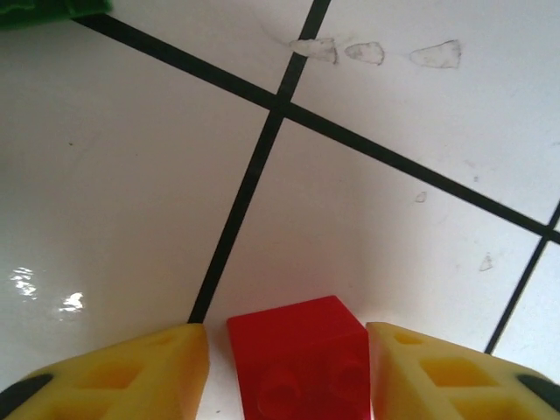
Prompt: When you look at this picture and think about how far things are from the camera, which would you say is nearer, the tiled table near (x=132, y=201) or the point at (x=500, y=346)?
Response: the tiled table near (x=132, y=201)

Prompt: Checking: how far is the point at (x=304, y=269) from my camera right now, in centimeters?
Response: 9 cm, roughly.

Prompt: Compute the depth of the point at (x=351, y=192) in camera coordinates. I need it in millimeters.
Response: The depth is 93 mm.

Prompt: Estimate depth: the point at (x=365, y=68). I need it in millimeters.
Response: 86 mm from the camera.

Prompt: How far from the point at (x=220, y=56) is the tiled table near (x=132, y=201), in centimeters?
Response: Approximately 4 cm.

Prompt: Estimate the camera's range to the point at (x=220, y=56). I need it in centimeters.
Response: Depth: 8 cm.

